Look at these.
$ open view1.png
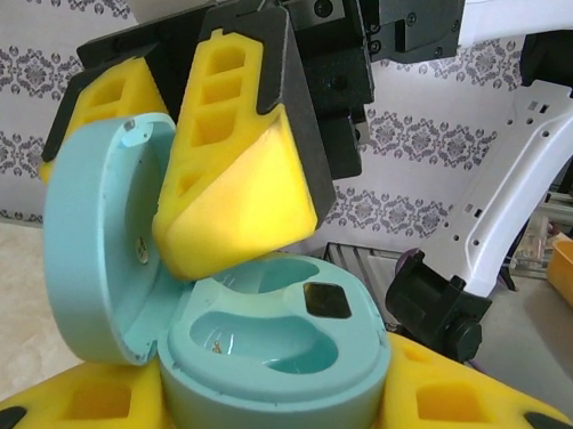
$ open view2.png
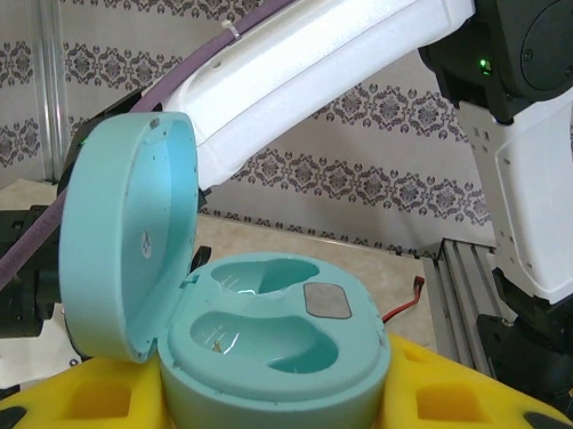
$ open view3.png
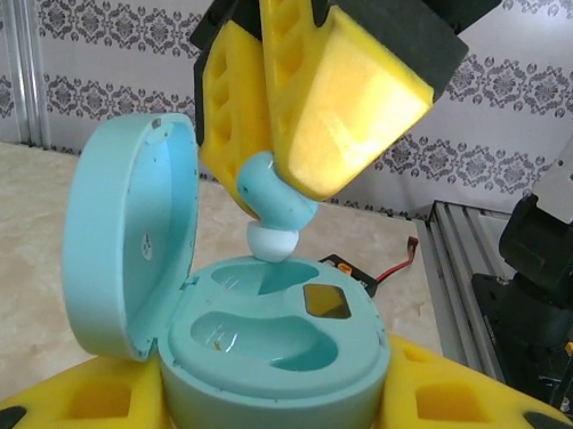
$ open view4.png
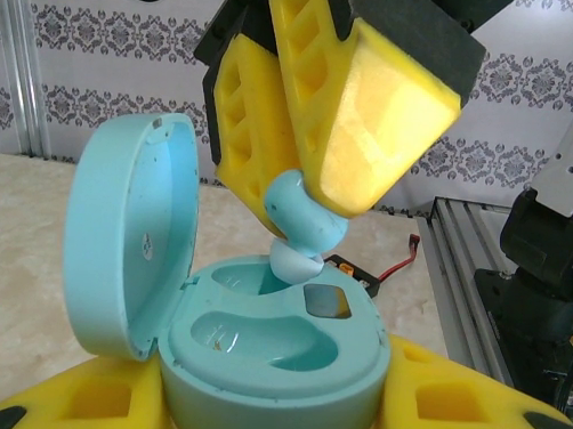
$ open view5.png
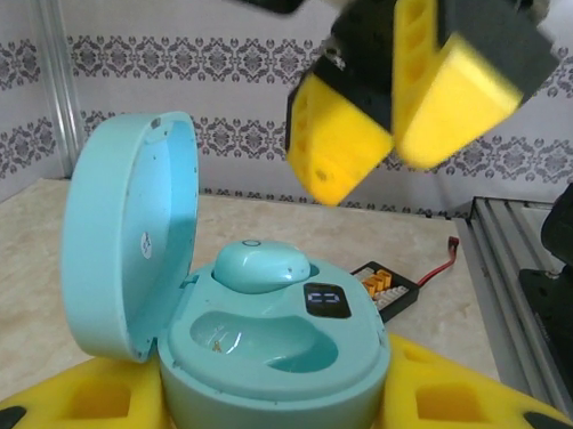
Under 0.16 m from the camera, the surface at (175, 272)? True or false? true
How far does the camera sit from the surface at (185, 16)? It's 0.698 m away.
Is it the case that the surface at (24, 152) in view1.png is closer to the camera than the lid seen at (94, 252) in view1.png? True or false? false
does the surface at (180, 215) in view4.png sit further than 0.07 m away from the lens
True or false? true
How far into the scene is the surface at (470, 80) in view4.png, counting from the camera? Close to 0.111 m.
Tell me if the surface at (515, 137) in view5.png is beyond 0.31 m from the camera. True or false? true
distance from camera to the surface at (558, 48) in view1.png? The surface at (558, 48) in view1.png sits about 0.379 m away.
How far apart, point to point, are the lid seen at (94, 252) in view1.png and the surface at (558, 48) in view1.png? About 0.434 m, straight-line.
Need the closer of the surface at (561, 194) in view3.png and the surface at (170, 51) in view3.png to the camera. The nearer one is the surface at (561, 194) in view3.png.
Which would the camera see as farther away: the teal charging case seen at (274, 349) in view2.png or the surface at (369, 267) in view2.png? The surface at (369, 267) in view2.png is more distant.
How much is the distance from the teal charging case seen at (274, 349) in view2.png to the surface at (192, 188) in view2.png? Looks like 0.042 m.
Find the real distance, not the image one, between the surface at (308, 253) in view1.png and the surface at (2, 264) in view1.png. Just about 0.461 m.
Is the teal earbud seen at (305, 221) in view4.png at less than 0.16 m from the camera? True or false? true
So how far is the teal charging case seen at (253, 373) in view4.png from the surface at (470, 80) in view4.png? That's roughly 0.088 m.
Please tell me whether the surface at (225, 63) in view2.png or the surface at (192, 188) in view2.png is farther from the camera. The farther one is the surface at (225, 63) in view2.png.
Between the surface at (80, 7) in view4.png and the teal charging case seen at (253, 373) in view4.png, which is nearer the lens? It looks like the teal charging case seen at (253, 373) in view4.png is nearer.
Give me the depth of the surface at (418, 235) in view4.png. I'd estimate 0.630 m.
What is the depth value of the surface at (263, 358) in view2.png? I'd say 0.080 m.
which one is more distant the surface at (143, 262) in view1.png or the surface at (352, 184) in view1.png The surface at (352, 184) in view1.png.
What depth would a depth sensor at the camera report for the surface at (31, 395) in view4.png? The camera is 0.065 m from the surface at (31, 395) in view4.png.
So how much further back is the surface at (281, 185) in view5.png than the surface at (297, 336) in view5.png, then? My estimate is 0.722 m.
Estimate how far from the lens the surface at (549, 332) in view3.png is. 0.439 m.
